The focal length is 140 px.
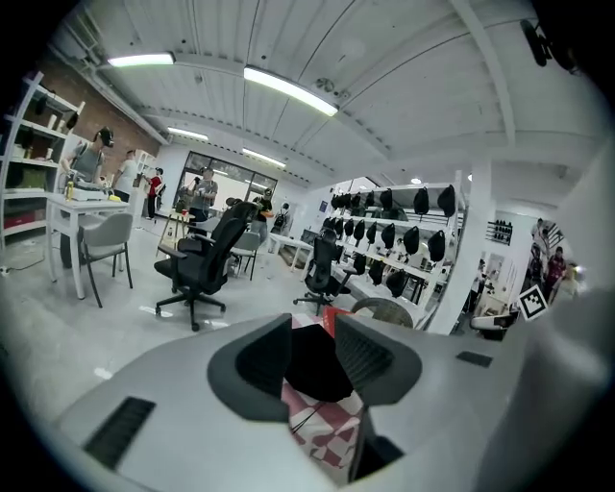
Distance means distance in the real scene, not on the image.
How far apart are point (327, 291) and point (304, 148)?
3.204 metres

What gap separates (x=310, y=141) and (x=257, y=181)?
233.5 cm

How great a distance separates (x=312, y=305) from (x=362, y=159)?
308.1 cm

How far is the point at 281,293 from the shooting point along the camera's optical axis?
2163mm

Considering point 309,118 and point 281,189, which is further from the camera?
point 281,189

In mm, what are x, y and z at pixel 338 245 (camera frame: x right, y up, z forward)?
(424, -29, 2181)

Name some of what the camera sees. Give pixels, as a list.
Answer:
- bag [316, 378]

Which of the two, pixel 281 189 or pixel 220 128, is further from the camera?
pixel 281 189

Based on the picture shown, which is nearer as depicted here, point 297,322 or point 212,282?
point 297,322

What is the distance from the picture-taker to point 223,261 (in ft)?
3.653

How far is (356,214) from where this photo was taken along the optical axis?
2.290m

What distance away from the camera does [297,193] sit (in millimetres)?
4839

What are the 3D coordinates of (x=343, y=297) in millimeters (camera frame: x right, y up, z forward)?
(560, -926, 2373)

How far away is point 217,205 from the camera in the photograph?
4186 millimetres

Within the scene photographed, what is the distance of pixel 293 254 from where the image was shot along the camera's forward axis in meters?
4.711

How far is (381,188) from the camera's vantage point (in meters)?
1.682

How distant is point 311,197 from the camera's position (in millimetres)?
5026

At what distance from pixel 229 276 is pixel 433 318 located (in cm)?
275.3
